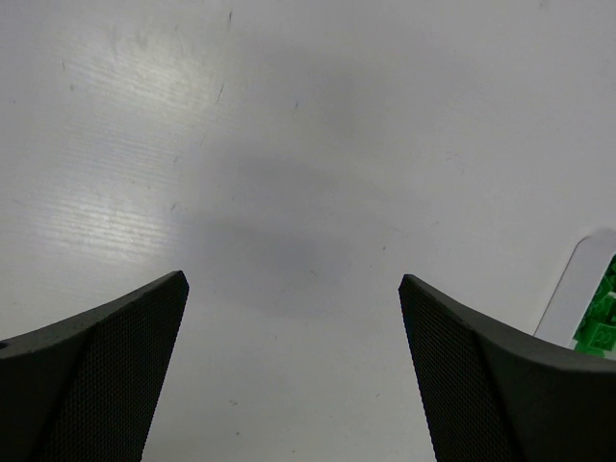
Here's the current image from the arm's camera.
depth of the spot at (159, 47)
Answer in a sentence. The spot at (159, 47) appears at a camera distance of 289 millimetres.
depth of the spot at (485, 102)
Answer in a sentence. The spot at (485, 102) appears at a camera distance of 369 millimetres.
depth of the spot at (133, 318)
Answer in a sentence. The spot at (133, 318) appears at a camera distance of 105 millimetres.
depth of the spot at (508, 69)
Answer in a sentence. The spot at (508, 69) appears at a camera distance of 366 millimetres.
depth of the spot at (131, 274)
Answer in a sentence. The spot at (131, 274) appears at a camera distance of 329 millimetres.
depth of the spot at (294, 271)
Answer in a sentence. The spot at (294, 271) appears at a camera distance of 366 millimetres.
